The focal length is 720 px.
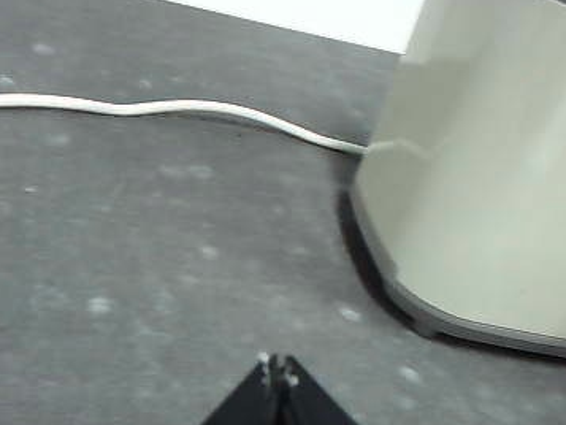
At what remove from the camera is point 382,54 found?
77.6 cm

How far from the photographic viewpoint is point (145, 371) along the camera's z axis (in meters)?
0.29

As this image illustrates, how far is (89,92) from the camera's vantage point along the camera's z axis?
499mm

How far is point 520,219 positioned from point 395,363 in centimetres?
8.8

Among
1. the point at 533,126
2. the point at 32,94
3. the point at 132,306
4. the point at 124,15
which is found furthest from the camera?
the point at 124,15

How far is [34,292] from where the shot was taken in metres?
0.31

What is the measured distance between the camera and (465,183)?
319 mm

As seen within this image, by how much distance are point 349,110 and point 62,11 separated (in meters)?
0.26

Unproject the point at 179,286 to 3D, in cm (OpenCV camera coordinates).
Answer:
(-5.0, 3.6, 34.5)

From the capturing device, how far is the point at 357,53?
751 millimetres

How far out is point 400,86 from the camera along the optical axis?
0.39 meters

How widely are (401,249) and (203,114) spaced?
22.0 centimetres

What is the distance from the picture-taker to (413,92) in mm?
371

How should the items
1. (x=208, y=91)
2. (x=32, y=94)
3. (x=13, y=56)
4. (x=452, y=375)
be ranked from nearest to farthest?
(x=452, y=375)
(x=32, y=94)
(x=13, y=56)
(x=208, y=91)

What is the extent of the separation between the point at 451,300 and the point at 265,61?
376mm

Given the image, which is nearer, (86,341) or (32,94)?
(86,341)

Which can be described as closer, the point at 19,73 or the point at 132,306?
the point at 132,306

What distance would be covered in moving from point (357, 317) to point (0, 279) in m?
0.17

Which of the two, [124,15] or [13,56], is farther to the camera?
[124,15]

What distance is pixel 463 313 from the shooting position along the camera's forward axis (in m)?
0.34

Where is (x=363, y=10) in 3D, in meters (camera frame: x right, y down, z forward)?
(0.087, -0.219, 0.789)

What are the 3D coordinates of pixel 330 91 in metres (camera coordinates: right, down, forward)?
(0.042, -0.107, 0.638)

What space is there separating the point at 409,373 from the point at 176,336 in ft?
0.36
